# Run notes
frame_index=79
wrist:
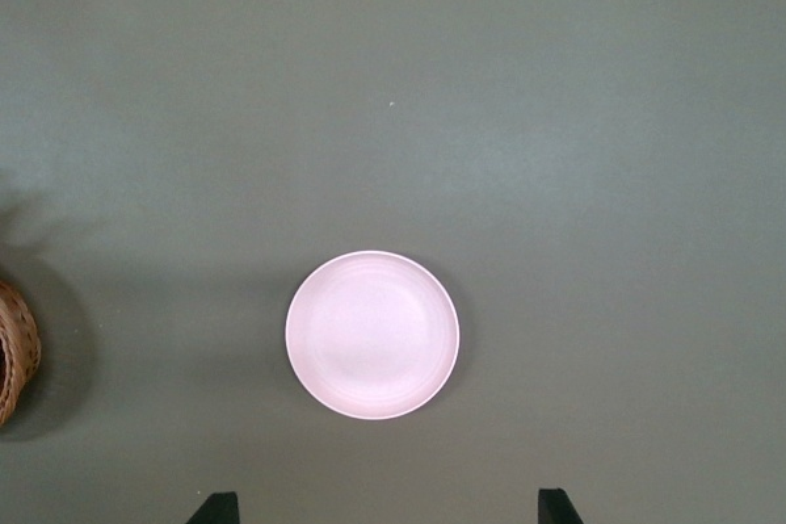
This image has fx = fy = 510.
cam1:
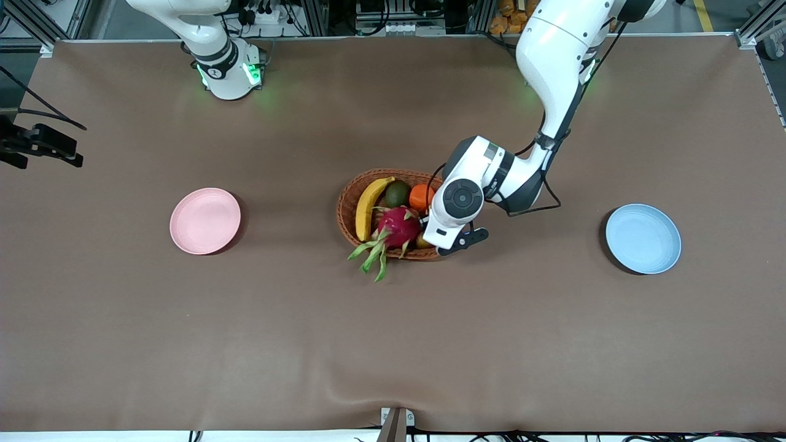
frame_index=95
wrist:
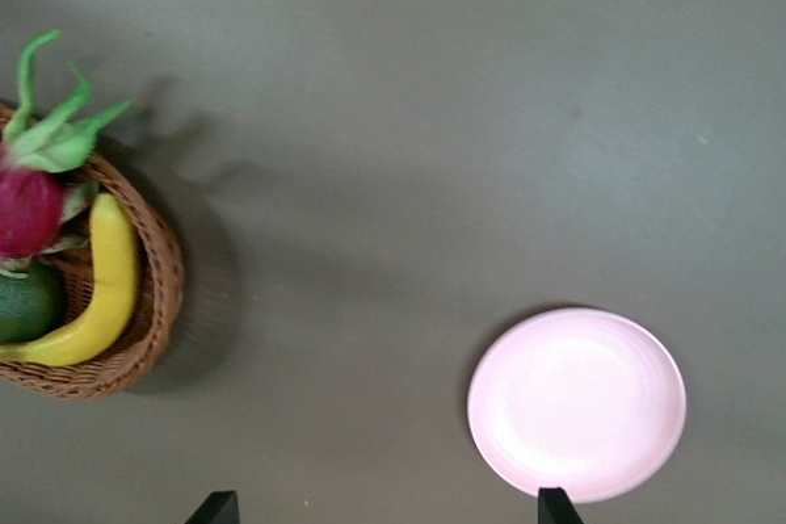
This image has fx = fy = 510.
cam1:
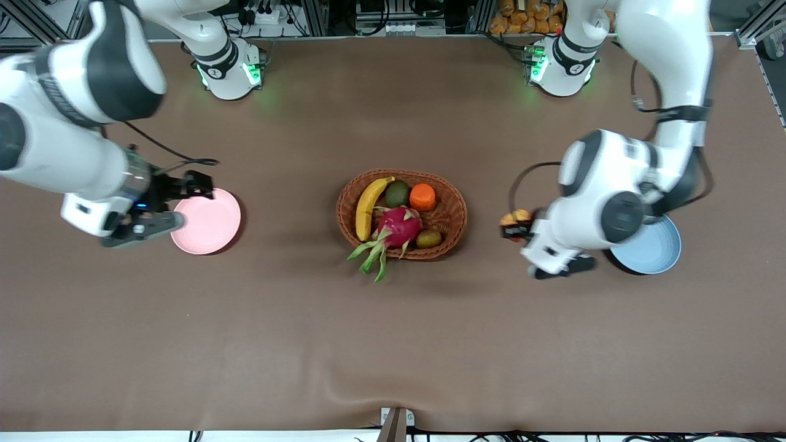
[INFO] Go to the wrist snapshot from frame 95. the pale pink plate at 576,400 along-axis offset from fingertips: 315 mm
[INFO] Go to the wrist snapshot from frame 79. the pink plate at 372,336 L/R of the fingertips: left
